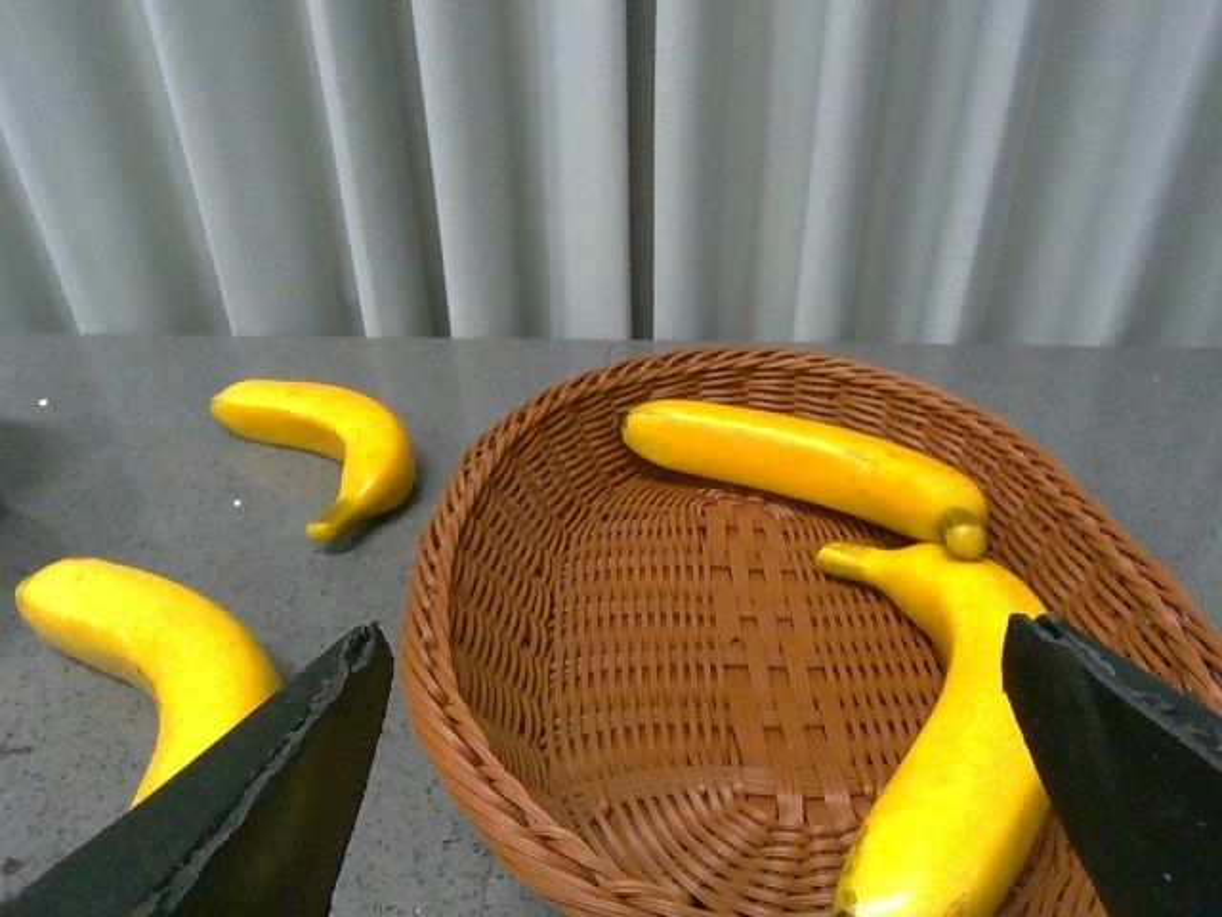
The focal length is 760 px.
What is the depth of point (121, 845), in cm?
6.7
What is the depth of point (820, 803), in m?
0.25
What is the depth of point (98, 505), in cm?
42.8
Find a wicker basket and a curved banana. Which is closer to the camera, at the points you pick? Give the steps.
Wicker basket: at (669, 717), depth ≈ 27.9 cm
Curved banana: at (854, 472), depth ≈ 35.6 cm
Depths: 27.9 < 35.6
Closer: wicker basket
